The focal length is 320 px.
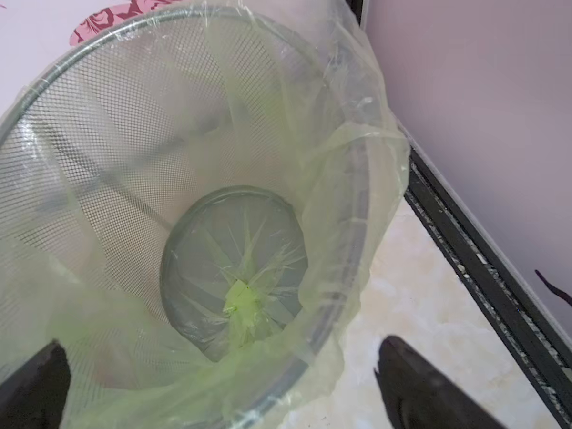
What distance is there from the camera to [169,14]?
0.223 metres

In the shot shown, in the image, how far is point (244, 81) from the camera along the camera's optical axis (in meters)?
0.264

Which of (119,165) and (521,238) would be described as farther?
(521,238)

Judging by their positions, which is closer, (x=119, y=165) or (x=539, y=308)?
(x=119, y=165)

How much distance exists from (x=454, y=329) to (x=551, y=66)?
9.93 inches

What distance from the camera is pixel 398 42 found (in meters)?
0.437

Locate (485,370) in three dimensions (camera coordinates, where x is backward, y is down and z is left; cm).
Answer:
(-38.9, 14.1, -19.1)

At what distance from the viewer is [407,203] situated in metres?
0.450

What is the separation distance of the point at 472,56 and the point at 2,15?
503 mm

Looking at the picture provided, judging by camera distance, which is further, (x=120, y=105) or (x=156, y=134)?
(x=156, y=134)

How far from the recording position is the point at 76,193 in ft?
0.865

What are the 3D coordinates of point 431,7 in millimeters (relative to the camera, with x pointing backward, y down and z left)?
(-357, -208, -152)

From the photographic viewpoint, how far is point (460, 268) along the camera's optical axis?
0.441 metres

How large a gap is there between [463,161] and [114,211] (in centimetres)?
41.8

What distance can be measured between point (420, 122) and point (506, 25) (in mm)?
193

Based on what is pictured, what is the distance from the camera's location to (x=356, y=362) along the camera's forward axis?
39.9cm

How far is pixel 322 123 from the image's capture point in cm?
20.2
